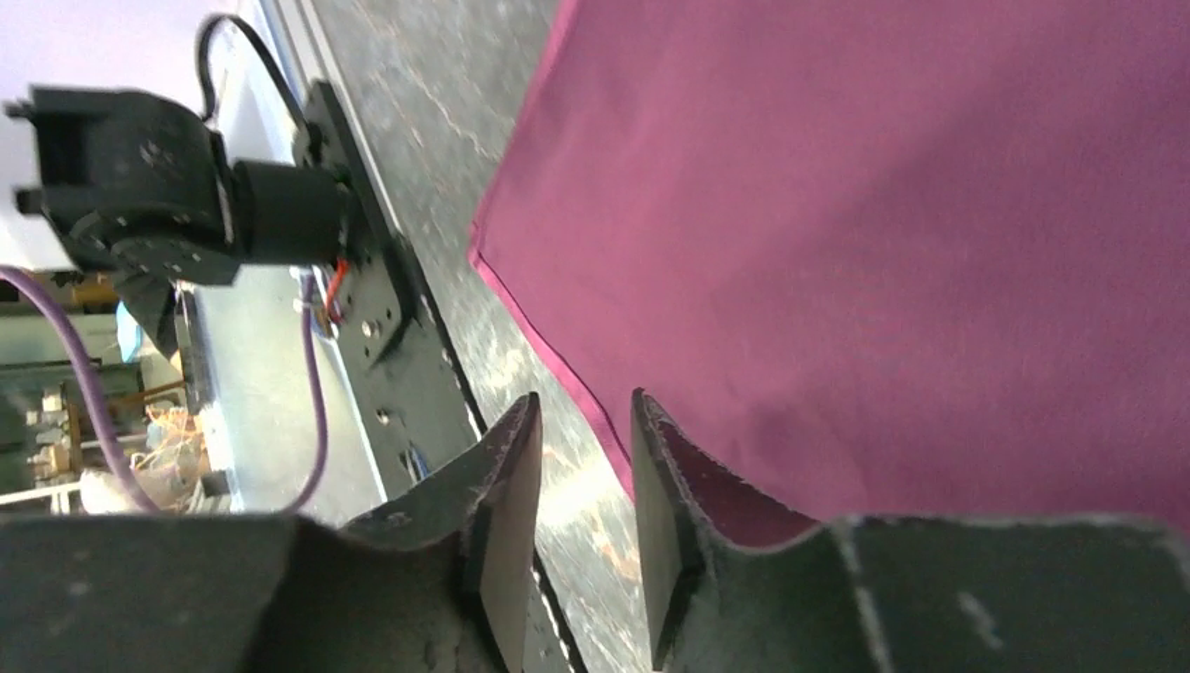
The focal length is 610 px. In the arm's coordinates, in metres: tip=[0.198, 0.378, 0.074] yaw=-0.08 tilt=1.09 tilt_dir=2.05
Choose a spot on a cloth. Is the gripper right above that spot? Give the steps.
Cloth: pixel (832, 230)
Where the gripper would land: (729, 385)
Offset right in the picture ~ 0.033 m
Offset up in the picture ~ 0.046 m
Picture right, in the arm's axes = (cos(yaw), sin(yaw)) = (cos(-0.08), sin(-0.08)) = (0.997, -0.080)
Picture up, in the arm's axes = (-sin(yaw), cos(yaw)) = (0.080, 0.997)
Move = offset right * picture right + offset up * picture up = 0.033 * (0.997, -0.080) + 0.046 * (0.080, 0.997) = (0.037, 0.043) m
Goal = tip + move = (0.198, 0.378) + (0.037, 0.043) = (0.235, 0.421) m
Distance to move = sqrt(0.037**2 + 0.043**2) = 0.057 m
Lined up (within 0.02 m)? 0.057 >= 0.02, so no
